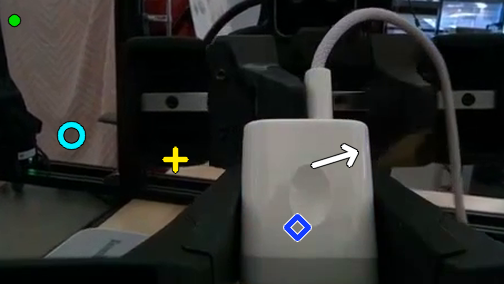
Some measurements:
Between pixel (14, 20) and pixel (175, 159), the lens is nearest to pixel (175, 159).
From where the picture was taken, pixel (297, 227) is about 0.08m away.
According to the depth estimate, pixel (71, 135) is 2.25m from the camera.
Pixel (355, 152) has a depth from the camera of 0.08m.
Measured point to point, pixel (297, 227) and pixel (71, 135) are 2.44m apart.
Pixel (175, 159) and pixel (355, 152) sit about 0.12m from each other.
